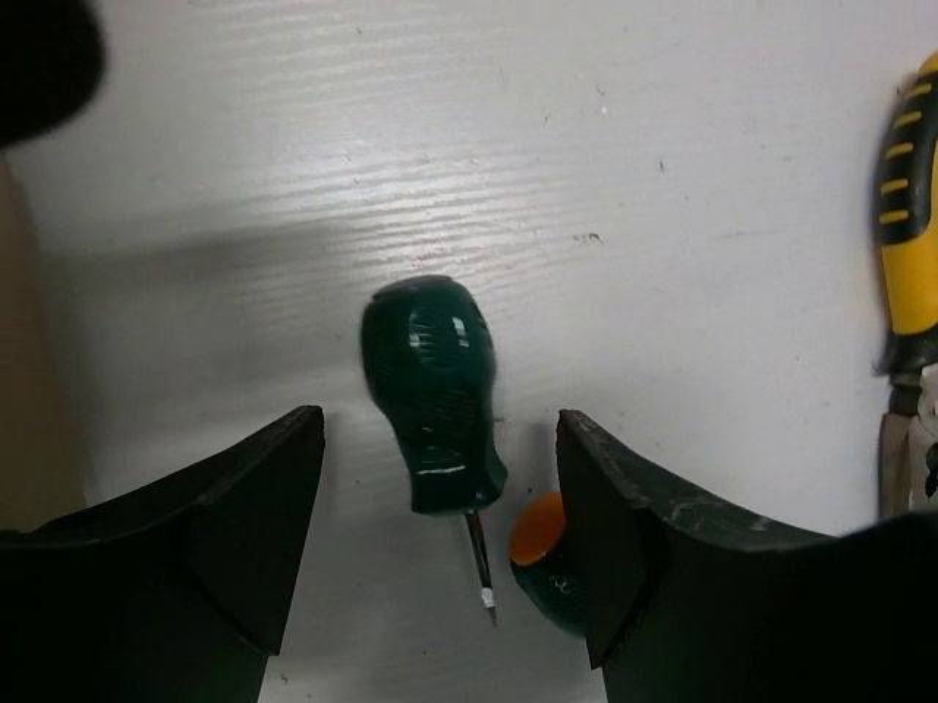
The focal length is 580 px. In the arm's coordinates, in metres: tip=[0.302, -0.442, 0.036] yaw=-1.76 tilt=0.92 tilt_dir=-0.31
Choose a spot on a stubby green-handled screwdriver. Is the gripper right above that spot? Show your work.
Stubby green-handled screwdriver: pixel (433, 384)
Spot straight below the gripper: (437, 421)
Offset right in the picture ≈ -0.002 m
Offset up in the picture ≈ 0.010 m
Picture right, in the arm's axes = (cos(yaw), sin(yaw)) = (cos(-1.76), sin(-1.76)) = (-0.188, -0.982)
Picture up, in the arm's axes = (-sin(yaw), cos(yaw)) = (0.982, -0.188)
Move = offset right · picture right + offset up · picture up = -0.002 · (-0.188, -0.982) + 0.010 · (0.982, -0.188) = (0.010, 0.000) m
Target = tip + move = (0.302, -0.442) + (0.010, 0.000) = (0.312, -0.442) m
Length of the move = √(0.010² + 0.000²) = 0.010 m
Lined up (within 0.02 m)? 0.010 < 0.02, so yes
